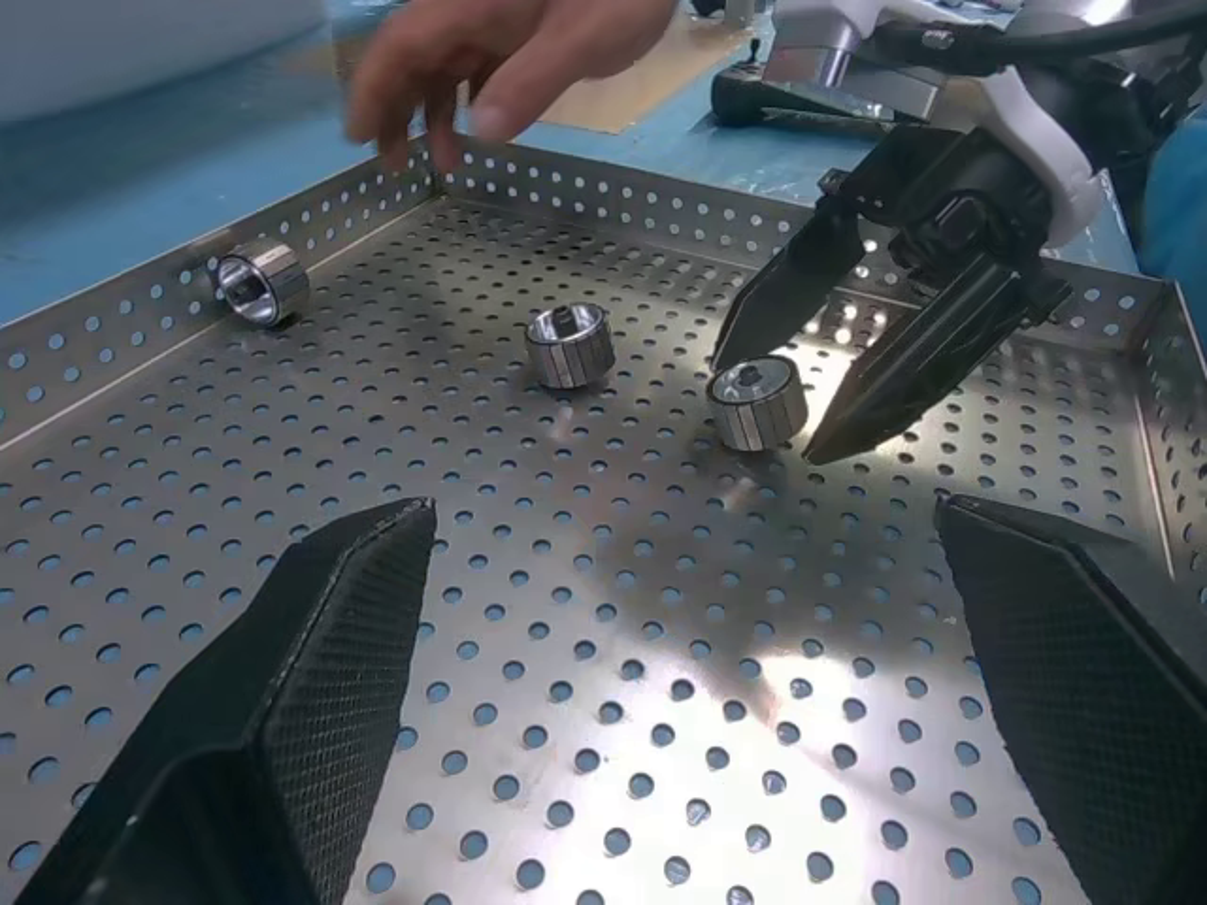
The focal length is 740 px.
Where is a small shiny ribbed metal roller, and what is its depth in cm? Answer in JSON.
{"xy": [757, 396], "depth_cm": 26.2}
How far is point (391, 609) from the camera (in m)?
0.09
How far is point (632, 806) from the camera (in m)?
0.18
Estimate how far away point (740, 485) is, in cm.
26.4
